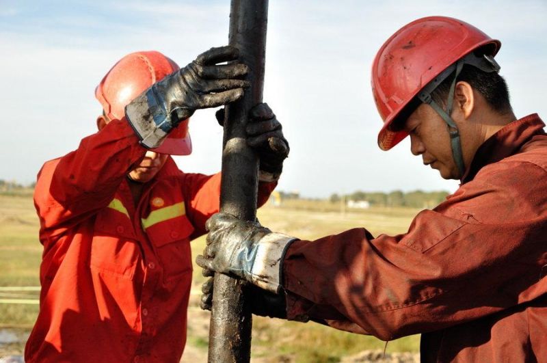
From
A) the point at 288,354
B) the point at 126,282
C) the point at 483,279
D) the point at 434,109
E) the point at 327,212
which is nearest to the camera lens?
the point at 483,279

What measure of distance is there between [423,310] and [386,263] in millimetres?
203

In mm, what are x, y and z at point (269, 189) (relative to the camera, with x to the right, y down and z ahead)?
(-19, 38, 3172)

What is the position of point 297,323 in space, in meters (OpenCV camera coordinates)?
(0.35, 2.12, 9.29)

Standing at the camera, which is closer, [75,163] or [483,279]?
[483,279]

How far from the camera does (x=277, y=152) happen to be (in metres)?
2.66

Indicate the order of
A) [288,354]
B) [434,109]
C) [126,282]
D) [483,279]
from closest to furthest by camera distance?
1. [483,279]
2. [434,109]
3. [126,282]
4. [288,354]

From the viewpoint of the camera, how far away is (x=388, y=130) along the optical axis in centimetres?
279

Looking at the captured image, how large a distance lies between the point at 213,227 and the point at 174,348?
1090mm

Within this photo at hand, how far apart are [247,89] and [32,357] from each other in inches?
65.7

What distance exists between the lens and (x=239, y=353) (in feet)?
7.97

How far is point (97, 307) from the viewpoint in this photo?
3.00 m

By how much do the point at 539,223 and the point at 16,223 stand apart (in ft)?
67.3

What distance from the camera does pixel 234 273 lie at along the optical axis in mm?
2348

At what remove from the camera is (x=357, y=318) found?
7.17 feet

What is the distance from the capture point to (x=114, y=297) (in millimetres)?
3023

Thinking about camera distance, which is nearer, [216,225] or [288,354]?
[216,225]

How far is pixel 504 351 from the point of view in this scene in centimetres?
211

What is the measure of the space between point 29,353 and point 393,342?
6.41 meters

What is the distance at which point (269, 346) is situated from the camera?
834 centimetres

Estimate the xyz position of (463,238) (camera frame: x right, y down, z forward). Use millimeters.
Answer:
(636, 192, 2070)

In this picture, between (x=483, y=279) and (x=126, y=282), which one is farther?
(x=126, y=282)

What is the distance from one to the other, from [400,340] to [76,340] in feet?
21.3
